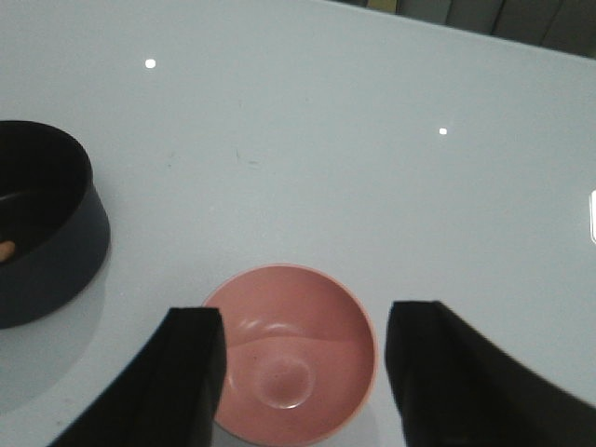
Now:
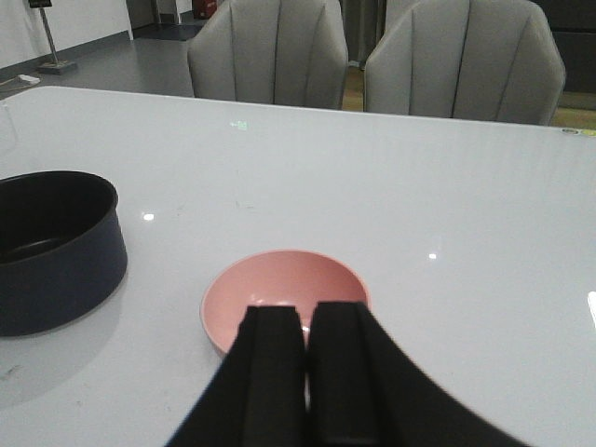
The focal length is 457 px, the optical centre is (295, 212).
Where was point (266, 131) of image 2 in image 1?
[275, 38]
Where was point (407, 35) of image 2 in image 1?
out of view
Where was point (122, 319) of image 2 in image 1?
[105, 314]
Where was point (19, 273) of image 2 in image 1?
out of view
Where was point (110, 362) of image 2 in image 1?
[92, 371]
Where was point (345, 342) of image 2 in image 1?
on the gripper
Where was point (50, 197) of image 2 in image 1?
[16, 151]
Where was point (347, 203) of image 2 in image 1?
[363, 162]
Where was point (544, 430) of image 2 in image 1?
out of view
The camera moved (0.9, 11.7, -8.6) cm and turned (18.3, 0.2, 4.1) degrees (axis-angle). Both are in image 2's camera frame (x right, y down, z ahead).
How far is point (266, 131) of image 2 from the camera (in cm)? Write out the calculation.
Match in image 1: (275, 38)
Lens distortion: small
Corrected for the turn = (275, 38) rotated by (-18.3, -0.2, -4.1) degrees = (268, 193)
Disparity in y = 193 - 131 = 62 px
Pixels from centre = 193 - 212 = -19 px
Depth = (focal length · move down - pixels from centre · move ahead) / disparity = (457 · 11.7 - (-19) · (-8.6)) / 62 = (5346.9 - 163.4) / 62 = 5183.5 / 62 = 83.6 cm
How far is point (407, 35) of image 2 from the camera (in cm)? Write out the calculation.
Match in image 1: out of view, so can't triangulate
Estimated depth ≈ 119.8 cm
